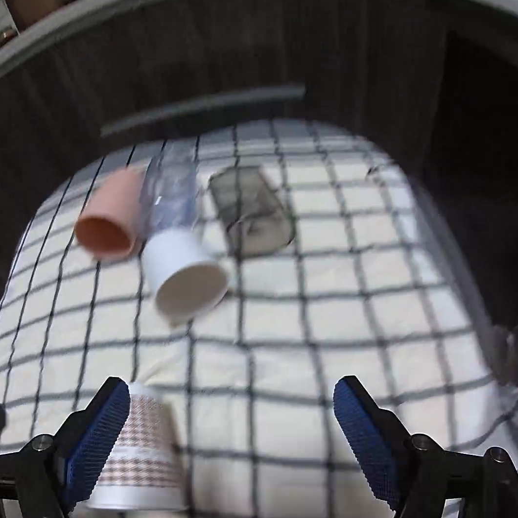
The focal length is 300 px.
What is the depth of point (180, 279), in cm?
24.1
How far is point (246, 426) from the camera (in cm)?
22.3
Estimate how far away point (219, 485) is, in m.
0.202
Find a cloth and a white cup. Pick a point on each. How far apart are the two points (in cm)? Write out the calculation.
Cloth: at (285, 516), depth ≈ 18.2 cm
White cup: at (187, 282), depth ≈ 24.7 cm
Offset in the image plane ≈ 19.2 cm
Depth offset = 24.7 − 18.2 = 6.5 cm
Straight-line distance = √(offset in the image plane² + depth offset²) = √(19.2² + 6.5²) = 20.3 cm
